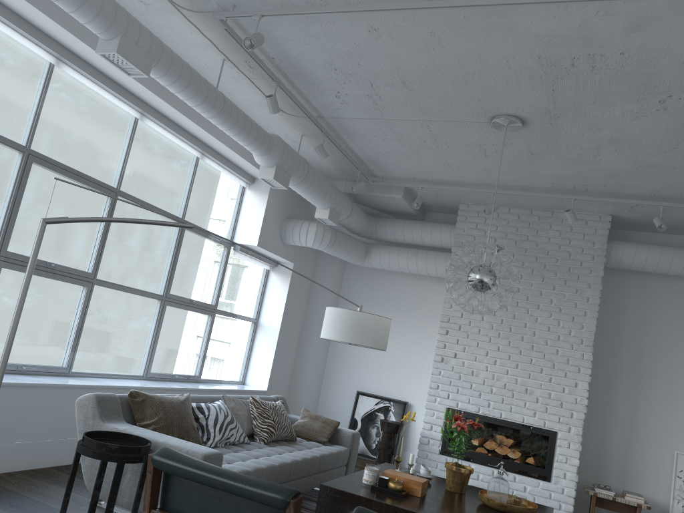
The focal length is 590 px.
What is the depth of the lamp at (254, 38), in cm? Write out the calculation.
Opposite edges: (262, 16), (248, 51)
Real size ≈ 23.7 cm
Size in pixels = √((262 − 248)² + (51 − 16)²) = 38 px
Depth = focal length × real size ÷ size in pixels = 590 × 23.7 ÷ 38 = 368.0 cm
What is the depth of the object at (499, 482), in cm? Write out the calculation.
Opposite edges: (503, 462), (495, 500)
Real size ≈ 26.8 cm
Size in pixels = √((503 − 495)² + (500 − 462)²) = 39 px
Depth = focal length × real size ÷ size in pixels = 590 × 26.8 ÷ 39 = 405.4 cm
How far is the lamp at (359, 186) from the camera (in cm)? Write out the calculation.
Opposite edges: (351, 186), (365, 186)
Real size ≈ 15.6 cm
Size in pixels = 365 − 351 = 14 px
Depth = focal length × real size ÷ size in pixels = 590 × 15.6 ÷ 14 = 657.4 cm
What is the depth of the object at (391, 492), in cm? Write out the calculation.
Opposite edges: (370, 487), (407, 495)
Real size ≈ 24.0 cm
Size in pixels = √((407 − 370)² + (495 − 487)²) = 38 px
Depth = focal length × real size ÷ size in pixels = 590 × 24.0 ÷ 38 = 372.6 cm
